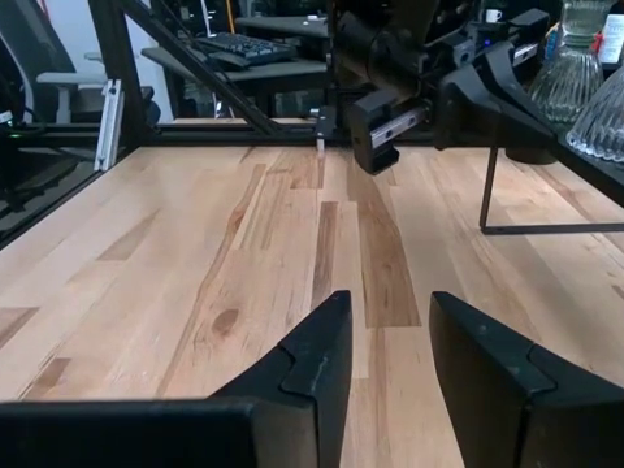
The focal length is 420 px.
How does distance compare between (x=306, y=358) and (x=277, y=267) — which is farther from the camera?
(x=277, y=267)

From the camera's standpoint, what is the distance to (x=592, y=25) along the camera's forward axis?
309mm

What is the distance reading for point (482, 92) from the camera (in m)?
0.273

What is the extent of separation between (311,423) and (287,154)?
0.672 metres

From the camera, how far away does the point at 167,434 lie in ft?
0.119

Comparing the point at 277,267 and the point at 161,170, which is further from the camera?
the point at 161,170

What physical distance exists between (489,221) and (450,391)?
1.395ft

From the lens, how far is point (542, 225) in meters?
0.453

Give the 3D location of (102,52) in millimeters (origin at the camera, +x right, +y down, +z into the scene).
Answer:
(-324, -282, 687)

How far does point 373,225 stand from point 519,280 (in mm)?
168

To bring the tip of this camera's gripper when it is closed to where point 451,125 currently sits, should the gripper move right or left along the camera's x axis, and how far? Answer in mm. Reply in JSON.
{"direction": "right", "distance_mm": 77}

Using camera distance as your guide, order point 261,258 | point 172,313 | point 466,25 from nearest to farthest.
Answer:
point 466,25 < point 172,313 < point 261,258

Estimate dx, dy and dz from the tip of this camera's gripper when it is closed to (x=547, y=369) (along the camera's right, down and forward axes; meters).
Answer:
(0.015, 0.002, -0.046)

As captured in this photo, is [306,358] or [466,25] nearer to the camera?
[306,358]

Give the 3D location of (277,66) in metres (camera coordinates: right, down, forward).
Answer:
(-0.096, -0.479, 1.224)

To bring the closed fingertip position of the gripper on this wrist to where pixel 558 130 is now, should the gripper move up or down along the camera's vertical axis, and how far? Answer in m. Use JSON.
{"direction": "up", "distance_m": 0.098}

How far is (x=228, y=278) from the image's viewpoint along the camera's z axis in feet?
1.304

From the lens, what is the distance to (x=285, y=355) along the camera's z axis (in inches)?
2.80

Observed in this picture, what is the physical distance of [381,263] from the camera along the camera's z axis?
407mm

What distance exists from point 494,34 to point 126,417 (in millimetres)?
342

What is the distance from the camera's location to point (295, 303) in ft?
1.180

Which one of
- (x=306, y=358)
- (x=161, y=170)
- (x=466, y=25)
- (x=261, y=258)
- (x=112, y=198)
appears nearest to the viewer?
(x=306, y=358)

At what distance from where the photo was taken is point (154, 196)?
57.0cm

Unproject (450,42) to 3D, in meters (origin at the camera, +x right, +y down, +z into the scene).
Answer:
(0.096, -0.133, 0.284)

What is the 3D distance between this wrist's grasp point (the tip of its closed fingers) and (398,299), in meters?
0.258

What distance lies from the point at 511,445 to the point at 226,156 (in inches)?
26.77

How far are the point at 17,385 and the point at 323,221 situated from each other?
1.003 ft
